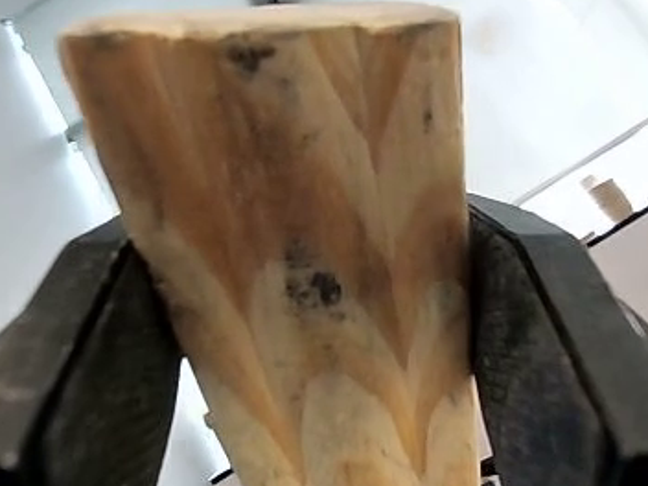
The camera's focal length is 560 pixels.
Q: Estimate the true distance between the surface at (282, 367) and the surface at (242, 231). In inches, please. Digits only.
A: 0.8
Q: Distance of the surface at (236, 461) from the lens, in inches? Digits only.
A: 3.4
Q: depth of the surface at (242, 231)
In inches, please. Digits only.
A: 2.7
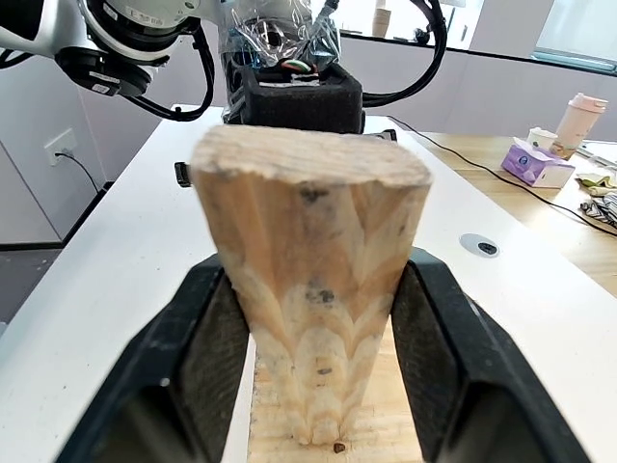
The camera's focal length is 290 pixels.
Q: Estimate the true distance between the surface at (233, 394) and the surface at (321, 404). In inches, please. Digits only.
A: 1.9
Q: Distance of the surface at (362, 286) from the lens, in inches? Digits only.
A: 2.7
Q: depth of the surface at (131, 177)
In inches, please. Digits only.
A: 20.4
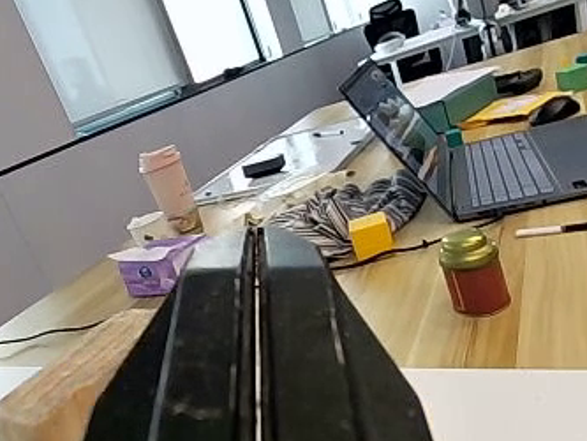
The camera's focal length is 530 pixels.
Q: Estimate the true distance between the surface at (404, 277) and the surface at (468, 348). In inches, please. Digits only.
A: 6.2
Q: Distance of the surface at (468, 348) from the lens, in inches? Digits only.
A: 19.0
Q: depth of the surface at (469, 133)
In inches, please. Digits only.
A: 45.5
